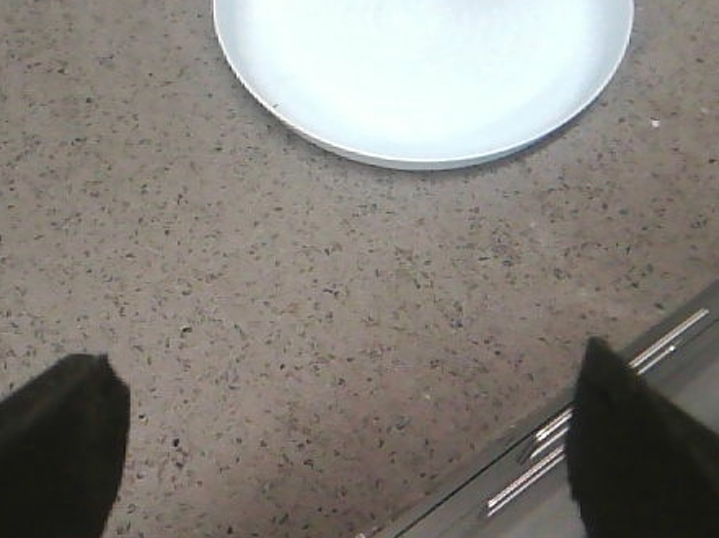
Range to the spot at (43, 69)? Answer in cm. 35.5 cm
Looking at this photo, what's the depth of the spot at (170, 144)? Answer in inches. 13.3 in
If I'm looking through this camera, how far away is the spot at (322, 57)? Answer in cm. 35.2 cm
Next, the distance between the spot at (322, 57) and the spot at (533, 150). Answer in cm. 10.2 cm
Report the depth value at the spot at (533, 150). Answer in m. 0.335 m
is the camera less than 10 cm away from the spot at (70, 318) No
